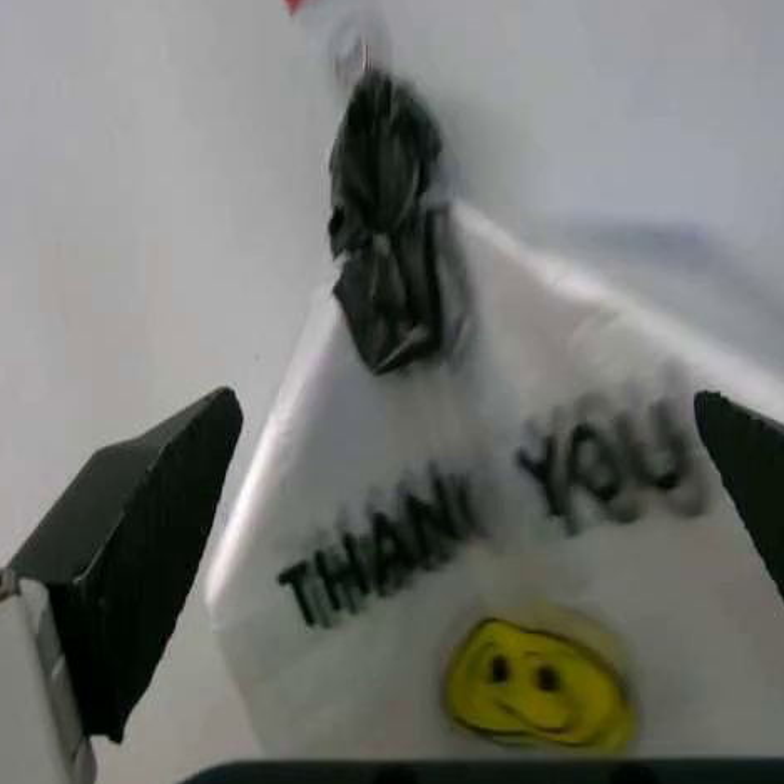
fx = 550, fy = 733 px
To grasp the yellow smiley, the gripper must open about 2.5 in.
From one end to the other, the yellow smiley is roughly 4.0 in.
